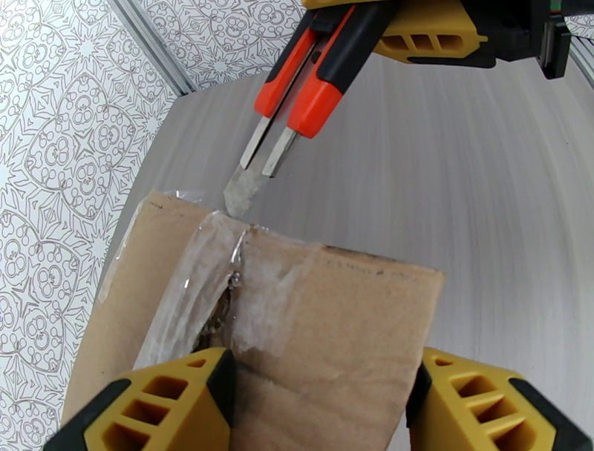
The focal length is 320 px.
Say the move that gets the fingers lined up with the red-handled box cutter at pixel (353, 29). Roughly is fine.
I'd say 1 cm to the right and 10 cm up.
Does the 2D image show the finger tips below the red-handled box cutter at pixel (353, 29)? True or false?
True.
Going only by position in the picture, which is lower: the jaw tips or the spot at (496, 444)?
In the picture, the spot at (496, 444) appears lower than the jaw tips.
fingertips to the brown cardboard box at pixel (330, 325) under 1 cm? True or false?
False.
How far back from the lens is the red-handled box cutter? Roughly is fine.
Close to 9 cm.
